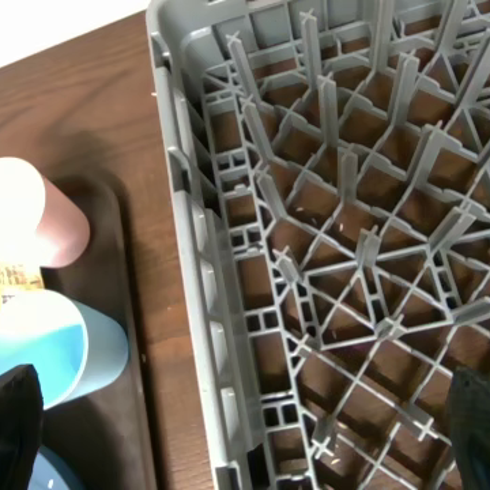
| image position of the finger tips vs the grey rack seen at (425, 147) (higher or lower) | lower |
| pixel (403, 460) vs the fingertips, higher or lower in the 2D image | lower |
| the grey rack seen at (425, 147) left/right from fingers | 10.8 cm to the right |
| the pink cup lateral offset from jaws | 16.9 cm to the left |
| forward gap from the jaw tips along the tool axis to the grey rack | 20.3 cm |
